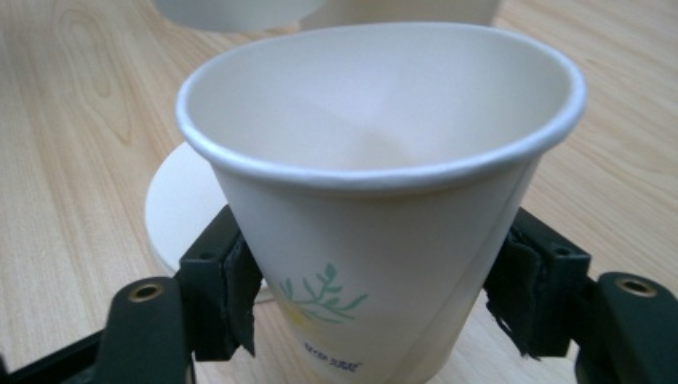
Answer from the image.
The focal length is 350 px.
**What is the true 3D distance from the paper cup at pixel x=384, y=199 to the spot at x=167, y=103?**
20.9 centimeters.

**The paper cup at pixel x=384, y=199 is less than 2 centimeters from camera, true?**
No.

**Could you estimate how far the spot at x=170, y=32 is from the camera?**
25.7 centimeters.

